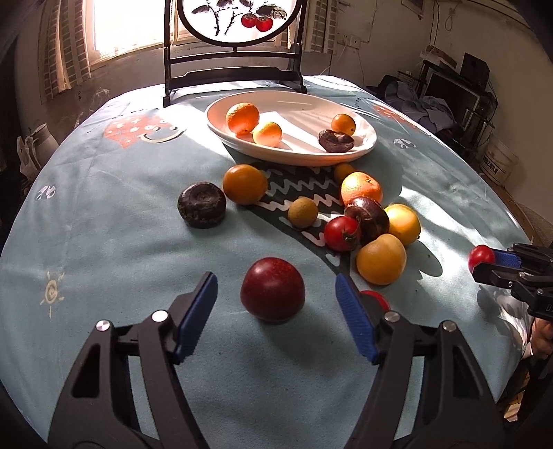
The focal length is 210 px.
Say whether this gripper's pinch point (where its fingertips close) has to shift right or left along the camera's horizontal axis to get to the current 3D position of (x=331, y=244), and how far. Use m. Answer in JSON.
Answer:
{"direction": "right", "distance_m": 0.044}

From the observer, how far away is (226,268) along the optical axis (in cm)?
15.3

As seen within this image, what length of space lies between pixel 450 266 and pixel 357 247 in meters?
0.117

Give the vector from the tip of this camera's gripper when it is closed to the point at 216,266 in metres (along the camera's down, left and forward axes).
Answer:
(0.001, 0.045, 0.023)

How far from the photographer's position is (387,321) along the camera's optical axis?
7.0cm

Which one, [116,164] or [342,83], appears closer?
[116,164]

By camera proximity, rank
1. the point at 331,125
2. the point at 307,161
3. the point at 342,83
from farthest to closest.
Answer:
the point at 342,83 > the point at 331,125 > the point at 307,161

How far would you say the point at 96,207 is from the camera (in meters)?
0.171

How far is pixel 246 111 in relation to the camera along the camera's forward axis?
0.248 m

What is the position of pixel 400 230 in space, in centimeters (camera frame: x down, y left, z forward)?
(0.9, -10.7, 16.1)

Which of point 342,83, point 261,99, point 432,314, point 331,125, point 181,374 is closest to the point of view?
point 181,374

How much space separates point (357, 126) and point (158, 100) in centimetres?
46.6

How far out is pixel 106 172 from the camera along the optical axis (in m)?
0.207

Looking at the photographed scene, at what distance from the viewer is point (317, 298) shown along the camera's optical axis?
14.4cm

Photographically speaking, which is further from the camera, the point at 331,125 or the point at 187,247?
the point at 331,125

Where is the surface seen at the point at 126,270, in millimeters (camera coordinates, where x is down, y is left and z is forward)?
(41, 122, 137)

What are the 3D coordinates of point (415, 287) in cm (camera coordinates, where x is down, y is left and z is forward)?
(6.0, -12.1, 15.0)

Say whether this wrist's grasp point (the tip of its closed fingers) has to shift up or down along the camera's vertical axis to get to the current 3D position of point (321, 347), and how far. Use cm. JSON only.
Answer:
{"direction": "down", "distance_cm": 4.9}

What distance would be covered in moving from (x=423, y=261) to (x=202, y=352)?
20.4 centimetres

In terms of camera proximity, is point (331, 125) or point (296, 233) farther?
point (331, 125)

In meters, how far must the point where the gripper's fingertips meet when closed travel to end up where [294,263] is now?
0.032

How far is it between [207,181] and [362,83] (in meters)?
1.443

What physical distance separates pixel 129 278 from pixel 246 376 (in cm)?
11.4

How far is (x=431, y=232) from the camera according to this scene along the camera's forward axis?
19.7 centimetres

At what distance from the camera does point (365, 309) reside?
81 mm

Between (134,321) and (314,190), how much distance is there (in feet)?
0.677

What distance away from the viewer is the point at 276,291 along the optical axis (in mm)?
112
